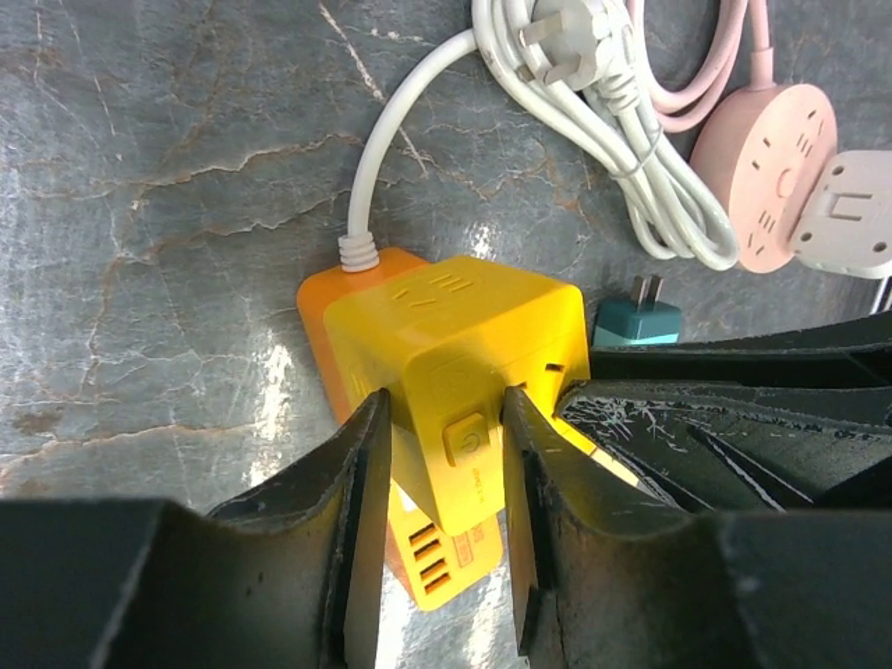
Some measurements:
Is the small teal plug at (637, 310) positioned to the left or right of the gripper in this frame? Right.
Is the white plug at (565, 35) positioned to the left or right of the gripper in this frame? Right.
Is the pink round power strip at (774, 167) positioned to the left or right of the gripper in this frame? Right.
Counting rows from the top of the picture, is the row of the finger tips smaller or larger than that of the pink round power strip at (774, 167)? Larger.
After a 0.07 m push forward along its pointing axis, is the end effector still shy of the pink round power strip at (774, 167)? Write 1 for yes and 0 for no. 1
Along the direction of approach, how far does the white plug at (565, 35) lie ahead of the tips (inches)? ~5.0 in.
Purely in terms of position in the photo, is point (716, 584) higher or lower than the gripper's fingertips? Lower.
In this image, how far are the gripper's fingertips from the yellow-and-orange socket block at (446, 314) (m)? ~0.025 m.
